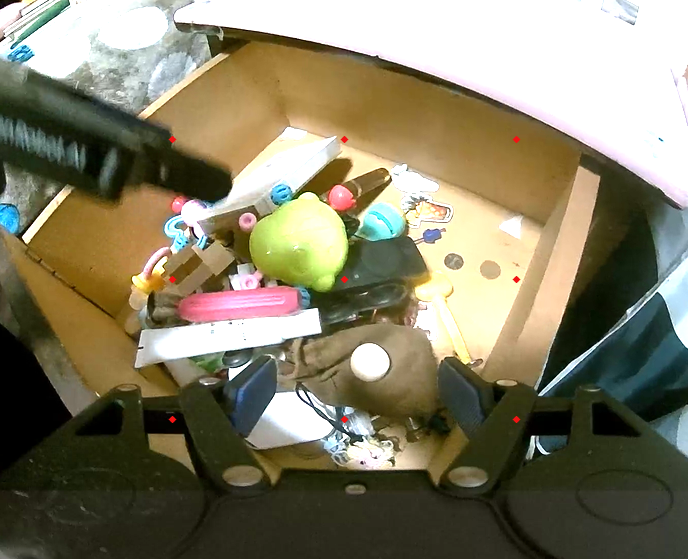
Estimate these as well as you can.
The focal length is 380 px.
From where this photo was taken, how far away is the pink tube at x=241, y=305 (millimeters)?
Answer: 235 millimeters.
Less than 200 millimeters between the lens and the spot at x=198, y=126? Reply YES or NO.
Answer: NO
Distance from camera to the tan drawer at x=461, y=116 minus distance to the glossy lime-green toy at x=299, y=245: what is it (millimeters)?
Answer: Looks like 61 millimeters.
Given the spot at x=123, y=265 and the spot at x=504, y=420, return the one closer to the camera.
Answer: The spot at x=504, y=420, by the look of it.
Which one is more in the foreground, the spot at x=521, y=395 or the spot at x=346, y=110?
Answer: I'd say the spot at x=521, y=395.
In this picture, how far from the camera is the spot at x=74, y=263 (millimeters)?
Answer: Looks like 295 millimeters.
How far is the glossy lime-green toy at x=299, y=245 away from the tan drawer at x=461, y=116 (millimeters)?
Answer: My estimate is 193 millimeters.
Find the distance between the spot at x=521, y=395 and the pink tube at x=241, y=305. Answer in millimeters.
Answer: Best guess: 188 millimeters.
